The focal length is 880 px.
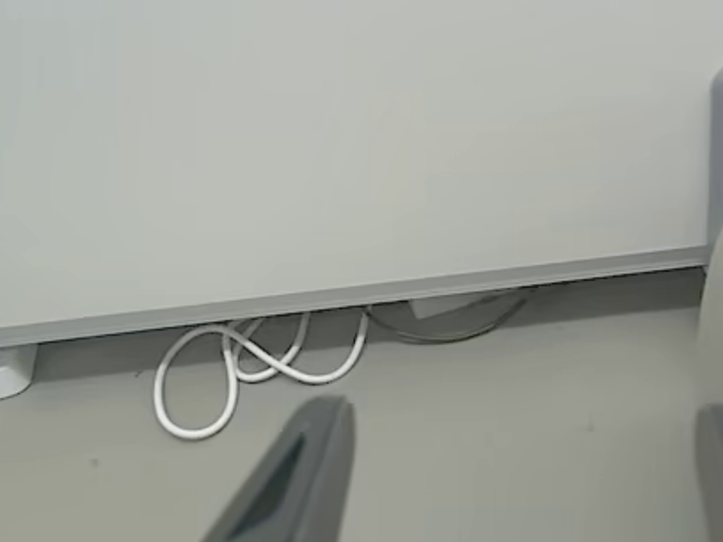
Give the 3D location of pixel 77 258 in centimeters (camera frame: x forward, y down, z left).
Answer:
(80.4, -0.7, 23.9)

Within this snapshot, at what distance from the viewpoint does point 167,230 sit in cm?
77.8

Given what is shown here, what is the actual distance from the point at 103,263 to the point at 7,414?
19.6 centimetres

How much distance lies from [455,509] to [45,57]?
0.45m

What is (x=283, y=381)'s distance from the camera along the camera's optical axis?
829mm

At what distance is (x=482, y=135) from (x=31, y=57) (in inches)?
13.15

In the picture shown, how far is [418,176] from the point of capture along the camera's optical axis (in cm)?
72.6

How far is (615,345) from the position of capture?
0.77 m

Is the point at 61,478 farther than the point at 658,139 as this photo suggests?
Yes

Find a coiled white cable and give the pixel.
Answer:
(238, 374)

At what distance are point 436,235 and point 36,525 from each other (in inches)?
15.93

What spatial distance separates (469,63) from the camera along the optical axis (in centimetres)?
66.9

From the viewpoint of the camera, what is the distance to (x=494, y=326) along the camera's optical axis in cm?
82.9

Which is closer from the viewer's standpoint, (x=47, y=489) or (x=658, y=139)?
(x=658, y=139)

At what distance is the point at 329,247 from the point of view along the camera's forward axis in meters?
0.77

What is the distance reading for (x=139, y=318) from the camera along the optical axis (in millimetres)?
835

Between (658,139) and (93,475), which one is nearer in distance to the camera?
(658,139)

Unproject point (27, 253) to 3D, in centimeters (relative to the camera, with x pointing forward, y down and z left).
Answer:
(80.5, -1.2, 27.9)
